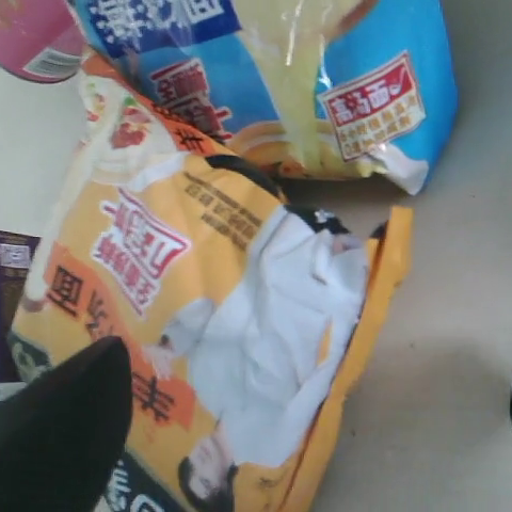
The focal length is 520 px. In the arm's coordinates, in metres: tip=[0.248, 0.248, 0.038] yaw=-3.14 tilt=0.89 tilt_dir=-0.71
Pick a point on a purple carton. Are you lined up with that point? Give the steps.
Purple carton: at (9, 250)
Going straight down, the gripper lands at: (329, 373)
Gap right in the picture ≈ -0.214 m
Gap up in the picture ≈ 0.047 m
Picture right, in the arm's axes = (cos(yaw), sin(yaw)) = (cos(-3.14), sin(-3.14)) = (-1.000, -0.002)
Picture up, in the arm's axes = (-sin(yaw), cos(yaw)) = (0.002, -1.000)
Move = gap right × picture right + gap up × picture up = -0.214 × (-1.000, -0.002) + 0.047 × (0.002, -1.000) = (0.214, -0.047) m
New position = tip + move = (0.248, 0.248) + (0.214, -0.047) = (0.462, 0.201) m
Distance to move = √(0.214² + (-0.047)²) = 0.219 m
Lined up (within 0.02 m)? 0.219 ≥ 0.02, so no
